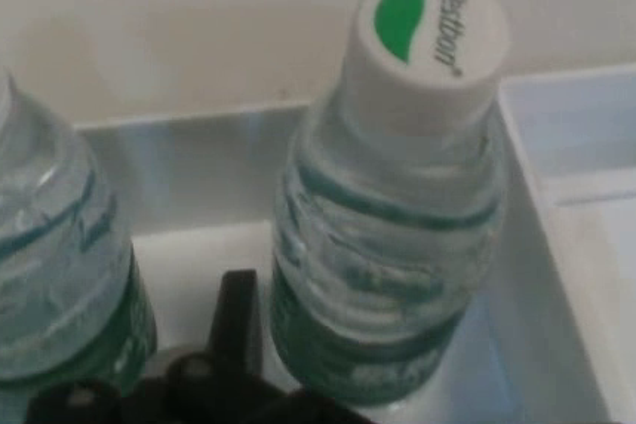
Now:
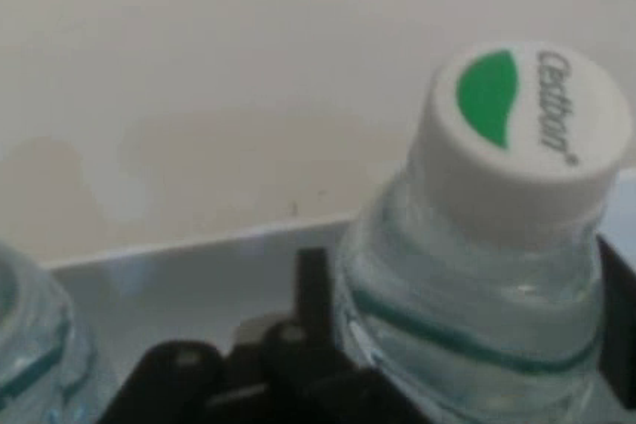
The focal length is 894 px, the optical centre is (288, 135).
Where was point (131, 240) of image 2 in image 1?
[136, 116]
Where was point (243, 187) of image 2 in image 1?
[238, 74]
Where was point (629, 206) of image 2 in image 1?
[572, 105]
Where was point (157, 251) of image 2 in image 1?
[159, 123]
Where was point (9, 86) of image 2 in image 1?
out of view
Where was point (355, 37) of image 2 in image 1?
out of view
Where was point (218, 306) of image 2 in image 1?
[210, 173]
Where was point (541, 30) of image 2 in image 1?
out of view
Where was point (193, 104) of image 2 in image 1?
out of view
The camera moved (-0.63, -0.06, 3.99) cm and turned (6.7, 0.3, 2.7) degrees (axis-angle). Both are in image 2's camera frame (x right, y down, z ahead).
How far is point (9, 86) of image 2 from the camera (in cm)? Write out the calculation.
Same point in image 1: out of view, so can't triangulate
Estimated depth ~ 39.5 cm
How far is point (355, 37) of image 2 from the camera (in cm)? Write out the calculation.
Same point in image 1: out of view, so can't triangulate
Estimated depth ~ 42.5 cm
